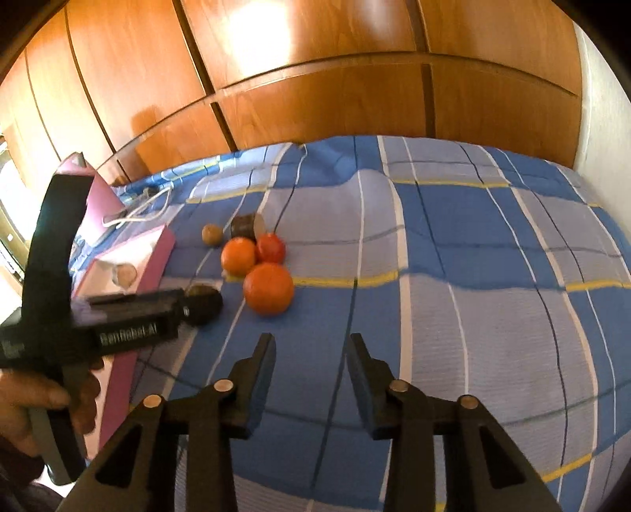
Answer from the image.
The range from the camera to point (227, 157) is 44.5 centimeters.
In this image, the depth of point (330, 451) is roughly 11.1 centimeters.
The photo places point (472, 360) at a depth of 12.0 centimeters.
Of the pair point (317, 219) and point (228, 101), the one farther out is point (228, 101).
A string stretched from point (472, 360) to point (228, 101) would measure 52.2 centimeters.
